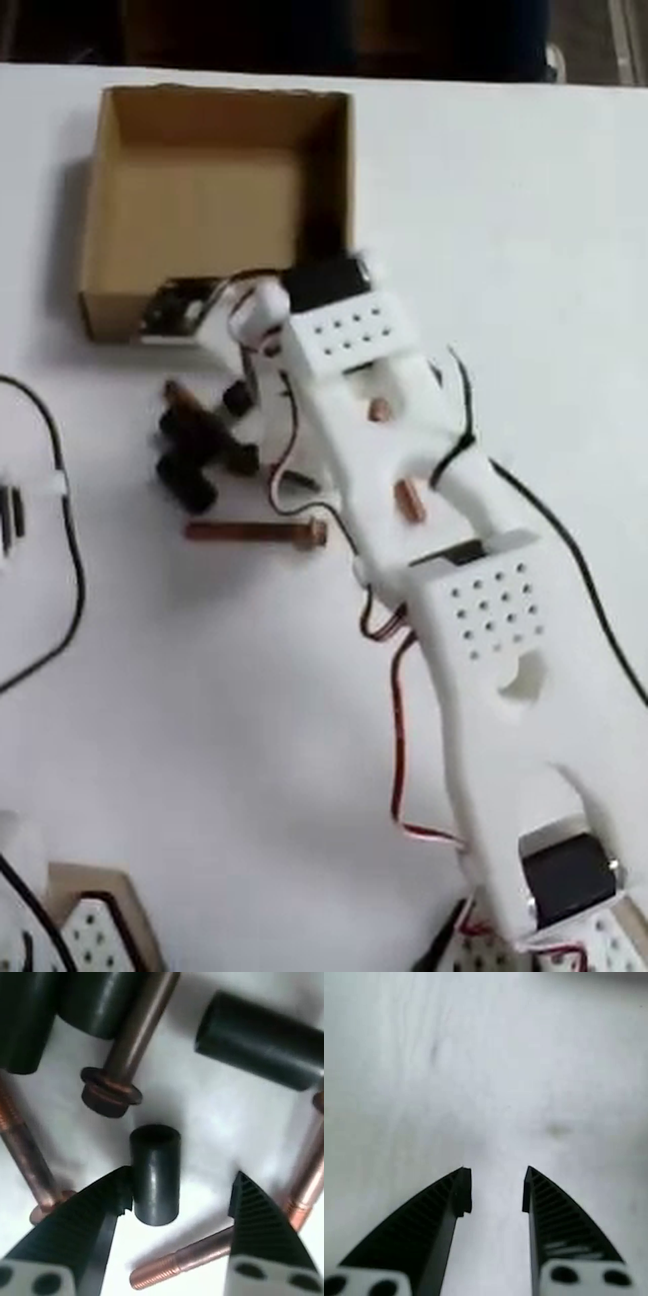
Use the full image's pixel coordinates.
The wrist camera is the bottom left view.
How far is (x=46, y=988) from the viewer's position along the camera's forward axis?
0.289 ft

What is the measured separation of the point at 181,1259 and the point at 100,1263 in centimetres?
6.2

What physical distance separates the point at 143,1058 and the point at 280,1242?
0.075m

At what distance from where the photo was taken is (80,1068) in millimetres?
116

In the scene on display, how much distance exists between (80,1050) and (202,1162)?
6.8cm

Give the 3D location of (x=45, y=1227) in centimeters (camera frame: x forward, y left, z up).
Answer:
(9.4, 3.6, -2.9)

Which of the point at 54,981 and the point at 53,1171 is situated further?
the point at 53,1171

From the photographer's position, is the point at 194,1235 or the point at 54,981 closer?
the point at 54,981

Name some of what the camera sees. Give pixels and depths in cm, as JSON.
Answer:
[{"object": "long sleeve", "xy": [264, 1039], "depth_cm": 9.3}, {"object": "counter", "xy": [212, 1127], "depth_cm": 12.5}, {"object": "dark bolt", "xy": [124, 1046], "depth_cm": 9.8}, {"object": "short sleeve", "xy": [156, 1172], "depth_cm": 11.9}]

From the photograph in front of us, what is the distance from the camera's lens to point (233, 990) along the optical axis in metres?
0.102

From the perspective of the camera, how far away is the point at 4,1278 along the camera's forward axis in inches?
2.80

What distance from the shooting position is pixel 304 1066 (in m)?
0.096

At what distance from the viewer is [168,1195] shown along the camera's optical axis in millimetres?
126

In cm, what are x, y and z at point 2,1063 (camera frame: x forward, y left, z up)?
(9.5, 5.1, 2.2)

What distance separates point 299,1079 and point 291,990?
0.029 metres

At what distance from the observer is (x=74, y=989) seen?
8.8 cm

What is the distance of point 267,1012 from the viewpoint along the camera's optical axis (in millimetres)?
94

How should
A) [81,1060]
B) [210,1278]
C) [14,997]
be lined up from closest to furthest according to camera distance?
1. [14,997]
2. [81,1060]
3. [210,1278]
